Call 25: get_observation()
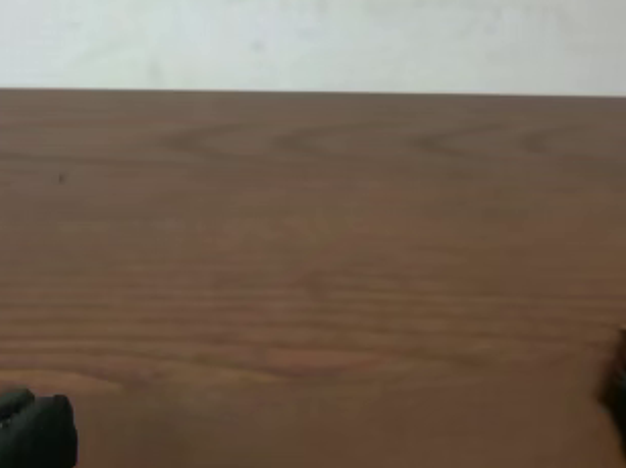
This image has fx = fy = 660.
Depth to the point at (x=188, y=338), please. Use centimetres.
34.5 centimeters
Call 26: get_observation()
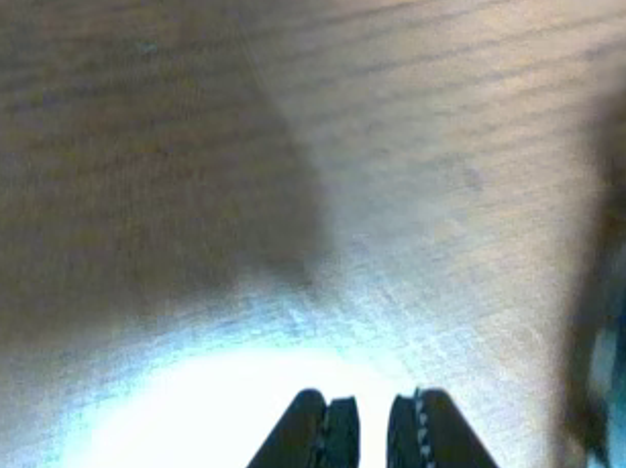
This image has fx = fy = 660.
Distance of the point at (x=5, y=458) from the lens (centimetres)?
11.6 centimeters
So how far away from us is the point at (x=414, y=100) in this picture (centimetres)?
12.4 centimeters
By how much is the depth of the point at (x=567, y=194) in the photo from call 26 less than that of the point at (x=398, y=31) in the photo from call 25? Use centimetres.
43.7 centimeters
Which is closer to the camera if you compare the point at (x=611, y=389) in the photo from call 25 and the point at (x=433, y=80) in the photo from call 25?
the point at (x=611, y=389) in the photo from call 25
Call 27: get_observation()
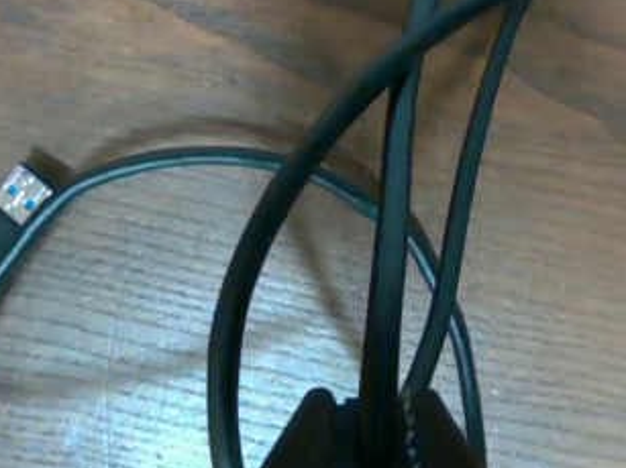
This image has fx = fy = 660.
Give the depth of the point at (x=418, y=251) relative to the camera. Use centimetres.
17.2 centimeters
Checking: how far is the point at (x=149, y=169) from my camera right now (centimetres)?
17.3 centimeters
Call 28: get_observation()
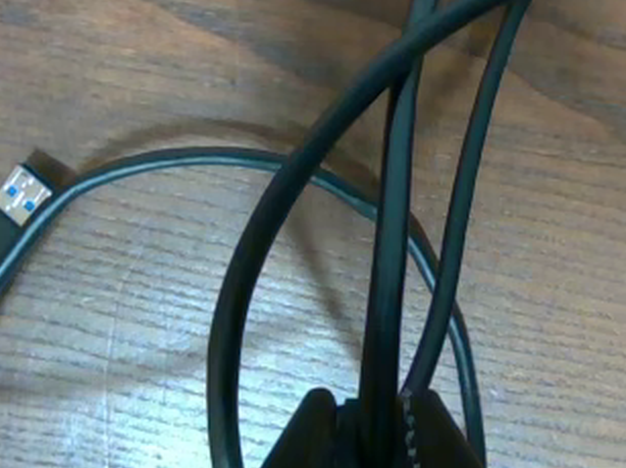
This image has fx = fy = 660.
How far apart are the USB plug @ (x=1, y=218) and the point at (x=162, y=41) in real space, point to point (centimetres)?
6.0 centimeters
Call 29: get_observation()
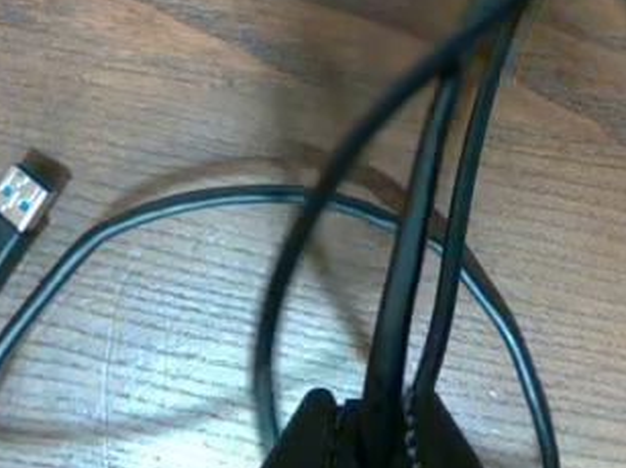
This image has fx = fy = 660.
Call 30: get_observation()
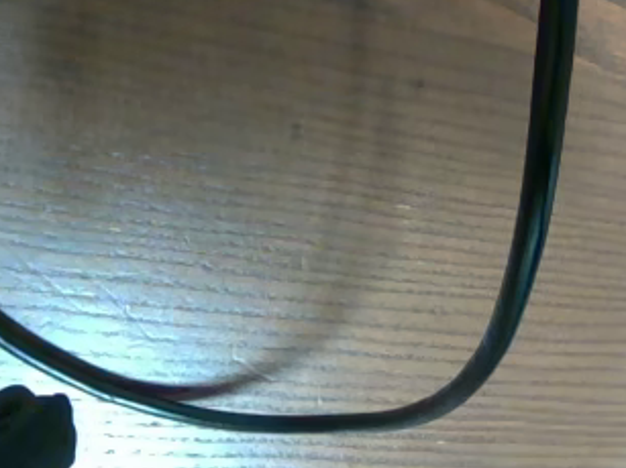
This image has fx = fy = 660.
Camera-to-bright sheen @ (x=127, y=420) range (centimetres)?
18.3 centimeters
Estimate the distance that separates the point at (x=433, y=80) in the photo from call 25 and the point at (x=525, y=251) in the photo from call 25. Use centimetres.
24.3 centimeters
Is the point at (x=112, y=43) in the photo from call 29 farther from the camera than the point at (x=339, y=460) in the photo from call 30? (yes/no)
no
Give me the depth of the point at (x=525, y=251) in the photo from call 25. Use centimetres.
41.4 centimeters
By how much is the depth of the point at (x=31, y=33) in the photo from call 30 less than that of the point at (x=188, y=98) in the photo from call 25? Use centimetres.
41.9 centimeters
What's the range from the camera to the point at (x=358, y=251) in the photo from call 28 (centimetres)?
17.5 centimeters
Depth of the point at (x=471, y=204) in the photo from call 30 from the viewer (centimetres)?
19.8 centimeters
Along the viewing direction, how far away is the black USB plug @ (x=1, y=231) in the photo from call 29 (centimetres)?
17.5 centimeters
